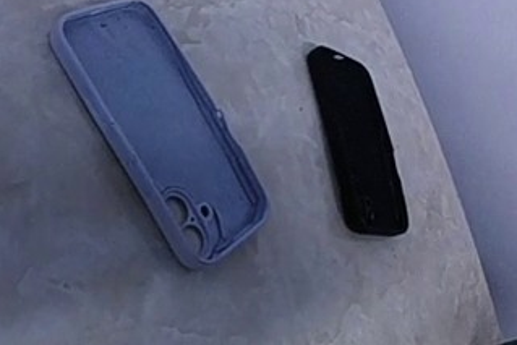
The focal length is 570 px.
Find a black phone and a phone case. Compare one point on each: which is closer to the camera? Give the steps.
Black phone: pixel (373, 206), depth ≈ 41.5 cm
Phone case: pixel (132, 76), depth ≈ 30.4 cm
Depths: 30.4 < 41.5
Closer: phone case
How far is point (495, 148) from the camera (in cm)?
58.1
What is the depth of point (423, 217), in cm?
47.8
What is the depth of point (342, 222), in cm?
39.5
